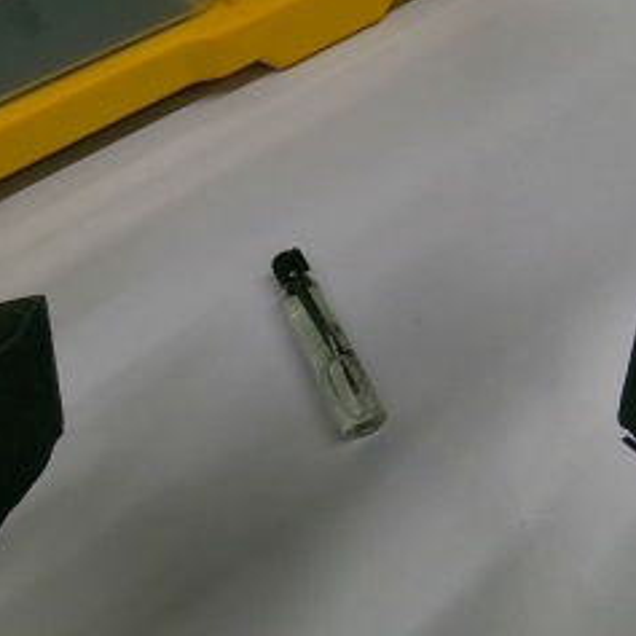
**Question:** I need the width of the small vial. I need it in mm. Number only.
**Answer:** 11

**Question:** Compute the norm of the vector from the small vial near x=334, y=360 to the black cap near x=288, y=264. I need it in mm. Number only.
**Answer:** 29

